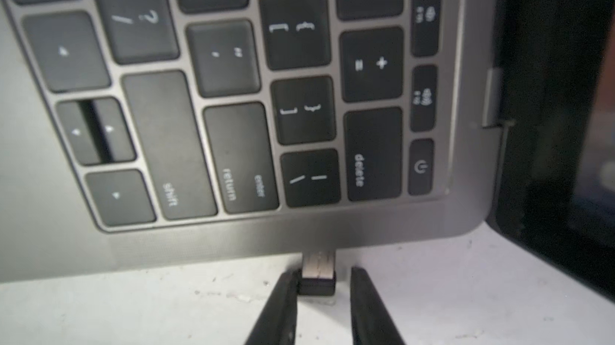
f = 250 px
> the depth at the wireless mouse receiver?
Around 9.3 centimetres.
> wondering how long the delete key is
Around 2.8 centimetres.
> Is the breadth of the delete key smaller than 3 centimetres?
Yes.
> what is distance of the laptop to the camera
Around 8.6 centimetres.
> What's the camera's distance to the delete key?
Around 7.5 centimetres.
